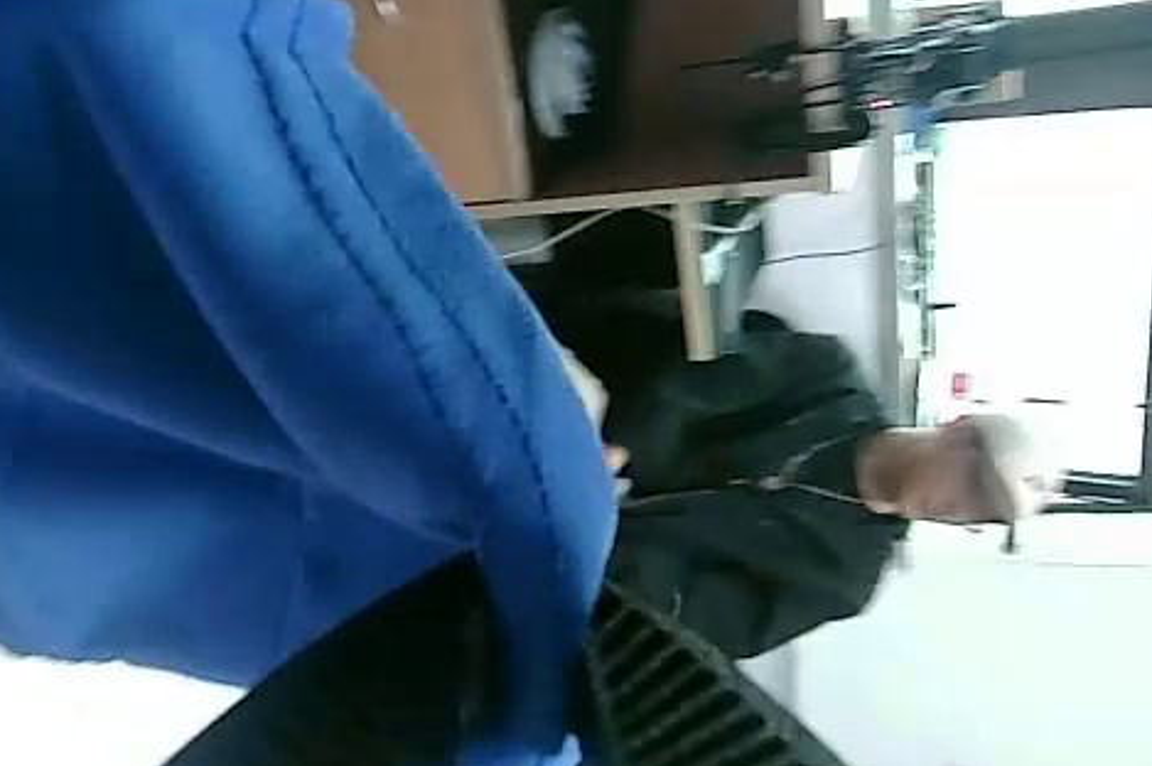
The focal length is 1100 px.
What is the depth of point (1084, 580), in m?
2.73
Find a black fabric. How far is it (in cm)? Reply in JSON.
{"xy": [755, 568], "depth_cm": 166.4}
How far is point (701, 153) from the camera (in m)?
1.26
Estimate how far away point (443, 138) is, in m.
1.21
